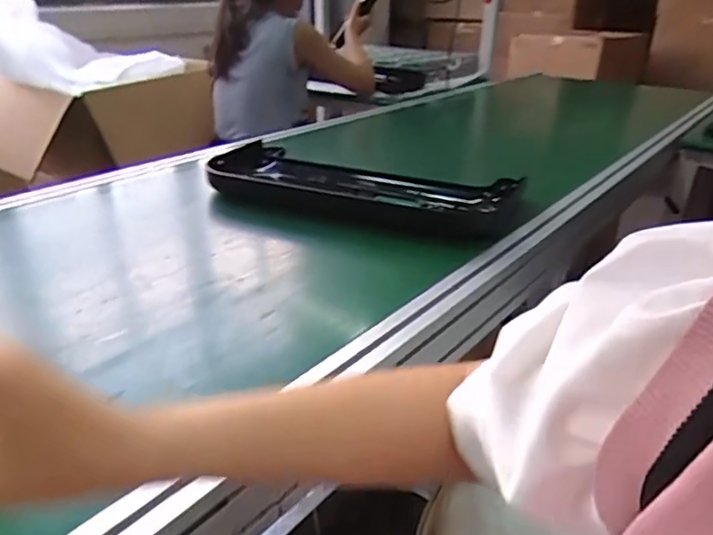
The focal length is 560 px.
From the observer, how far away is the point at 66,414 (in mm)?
260

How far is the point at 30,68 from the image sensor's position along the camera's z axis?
1.571m

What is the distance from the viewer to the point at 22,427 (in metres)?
0.249

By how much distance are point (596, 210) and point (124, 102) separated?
119.9cm

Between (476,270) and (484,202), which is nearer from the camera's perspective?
(476,270)

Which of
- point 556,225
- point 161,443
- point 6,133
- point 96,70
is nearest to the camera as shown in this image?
point 161,443

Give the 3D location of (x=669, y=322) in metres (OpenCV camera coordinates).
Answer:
(0.097, 0.017, 0.173)

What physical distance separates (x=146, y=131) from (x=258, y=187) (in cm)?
88.1

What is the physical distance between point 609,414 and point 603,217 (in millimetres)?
769

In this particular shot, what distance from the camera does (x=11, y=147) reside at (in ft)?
4.857

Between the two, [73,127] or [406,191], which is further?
[73,127]

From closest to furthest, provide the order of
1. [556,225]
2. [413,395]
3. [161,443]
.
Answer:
[161,443] → [413,395] → [556,225]

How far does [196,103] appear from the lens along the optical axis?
59.47 inches

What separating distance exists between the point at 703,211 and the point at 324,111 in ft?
3.690

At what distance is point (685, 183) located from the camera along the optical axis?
1220 millimetres

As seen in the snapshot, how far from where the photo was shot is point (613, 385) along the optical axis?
0.620 feet

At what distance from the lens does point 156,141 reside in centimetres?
155.0

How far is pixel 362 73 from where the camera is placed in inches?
63.59

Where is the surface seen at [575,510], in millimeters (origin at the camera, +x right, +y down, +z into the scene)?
(92, 102, 232)

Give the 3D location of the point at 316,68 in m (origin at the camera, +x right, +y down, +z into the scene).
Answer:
(-0.114, -0.575, 1.606)

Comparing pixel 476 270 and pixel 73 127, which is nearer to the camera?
pixel 476 270

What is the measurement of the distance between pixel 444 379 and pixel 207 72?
4.424ft

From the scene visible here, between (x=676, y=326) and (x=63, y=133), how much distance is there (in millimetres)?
1608
